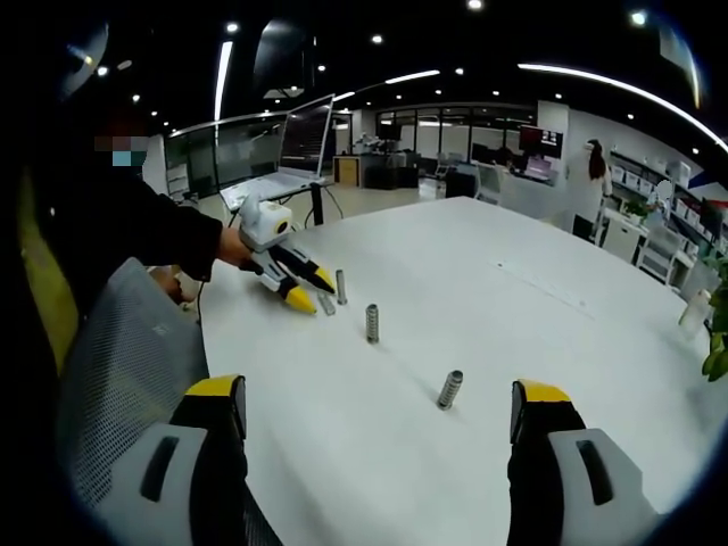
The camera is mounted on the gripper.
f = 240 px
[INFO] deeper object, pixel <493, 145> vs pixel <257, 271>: Pixel <493, 145>.
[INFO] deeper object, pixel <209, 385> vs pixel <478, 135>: Pixel <478, 135>.
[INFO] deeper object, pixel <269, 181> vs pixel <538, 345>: Pixel <269, 181>.
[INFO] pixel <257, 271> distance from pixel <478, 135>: 6229 millimeters.
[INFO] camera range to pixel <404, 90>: 4889 millimeters.
